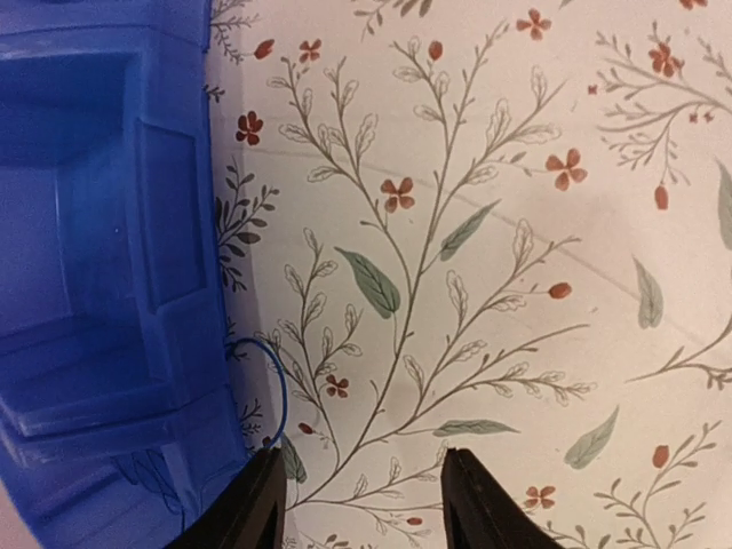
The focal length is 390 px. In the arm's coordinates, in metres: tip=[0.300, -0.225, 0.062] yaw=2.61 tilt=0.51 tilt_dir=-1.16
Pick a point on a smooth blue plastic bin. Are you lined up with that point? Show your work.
Smooth blue plastic bin: at (120, 437)
Spot straight below the gripper: (428, 377)
Error right in the picture ≈ -0.095 m
Error up in the picture ≈ -0.016 m
Picture right, in the arm's axes = (cos(yaw), sin(yaw)) = (cos(2.61), sin(2.61)) = (-0.862, 0.507)
Picture up, in the arm's axes = (-sin(yaw), cos(yaw)) = (-0.507, -0.862)
Move = error right · picture right + error up · picture up = -0.095 · (-0.862, 0.507) + (-0.016) · (-0.507, -0.862) = (0.090, -0.034) m
New position = tip + move = (0.300, -0.225) + (0.090, -0.034) = (0.390, -0.259) m
Distance to move = √(0.090² + (-0.034)²) = 0.096 m
Lined up (within 0.02 m)? 0.096 ≥ 0.02, so no
